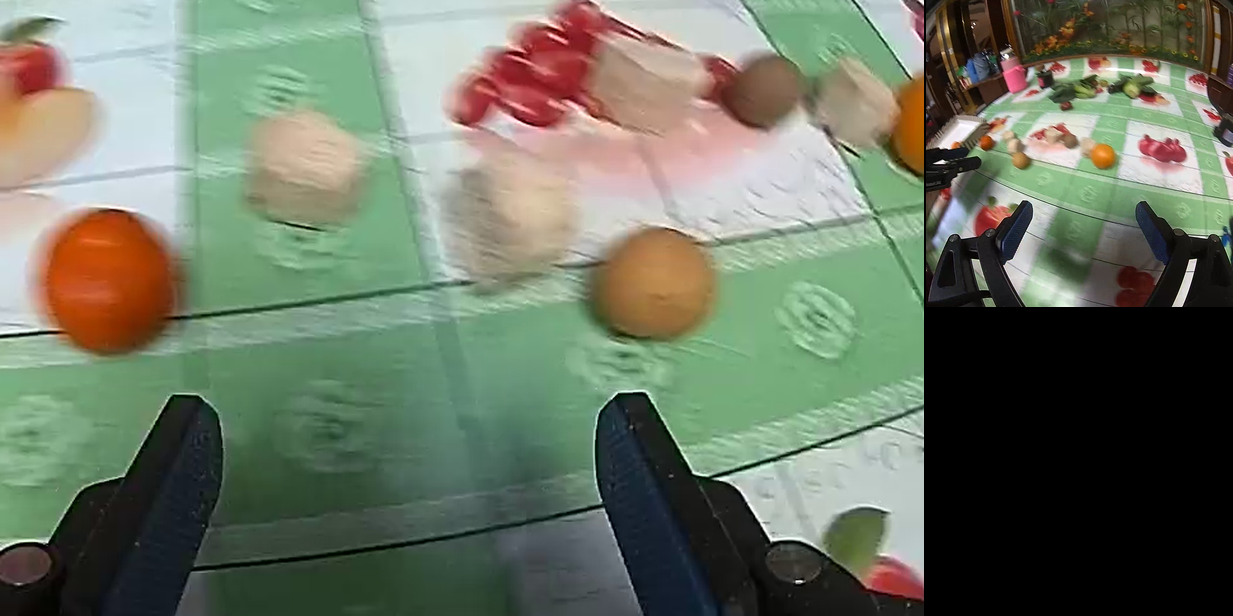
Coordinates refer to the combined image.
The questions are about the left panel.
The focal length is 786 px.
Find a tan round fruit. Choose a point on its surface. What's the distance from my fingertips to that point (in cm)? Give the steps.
Where the fingertips would meet: at (405, 410), depth ≈ 13.1 cm
Tan round fruit: at (656, 283), depth ≈ 16.5 cm
Forward = object depth - fingertip depth = 16.5 - 13.1 = 3.4 cm
Right of the fingertips ≈ 5.4 cm
Down from the fingertips ≈ -1.8 cm
Distance = √(forward² + right² + down²) = √(3.4² + 5.4² + (-1.8)²) = 6.6 cm
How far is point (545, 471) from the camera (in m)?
0.158
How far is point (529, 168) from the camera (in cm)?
17.4
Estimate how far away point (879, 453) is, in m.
0.159
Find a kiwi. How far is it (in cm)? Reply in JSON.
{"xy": [764, 91], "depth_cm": 21.1}
